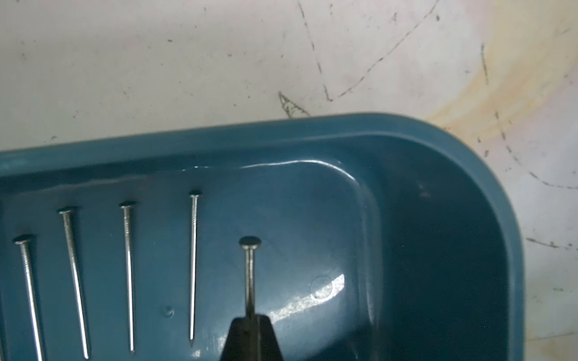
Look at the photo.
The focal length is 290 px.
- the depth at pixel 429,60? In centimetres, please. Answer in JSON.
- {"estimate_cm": 15.0}
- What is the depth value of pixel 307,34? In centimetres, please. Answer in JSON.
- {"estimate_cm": 13.6}
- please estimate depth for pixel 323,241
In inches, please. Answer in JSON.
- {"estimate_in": 6.1}
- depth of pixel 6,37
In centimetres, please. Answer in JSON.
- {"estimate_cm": 11.0}
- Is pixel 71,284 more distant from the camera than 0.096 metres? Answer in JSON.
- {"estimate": true}
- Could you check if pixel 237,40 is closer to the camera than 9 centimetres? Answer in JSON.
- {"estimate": false}
